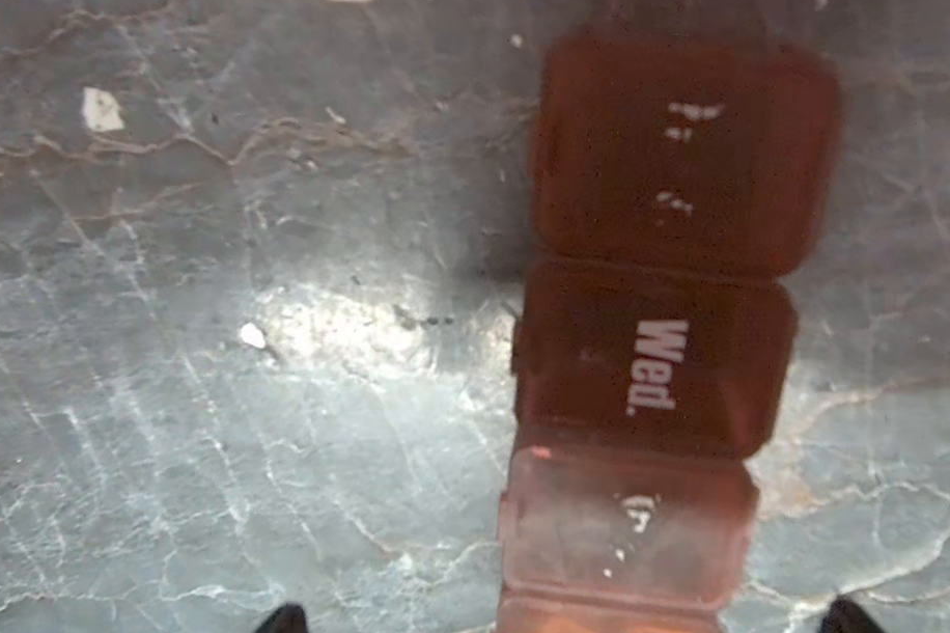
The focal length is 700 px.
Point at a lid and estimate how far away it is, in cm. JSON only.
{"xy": [682, 132], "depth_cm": 9.2}
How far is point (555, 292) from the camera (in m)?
0.101
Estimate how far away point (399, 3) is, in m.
0.110
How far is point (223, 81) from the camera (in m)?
0.115
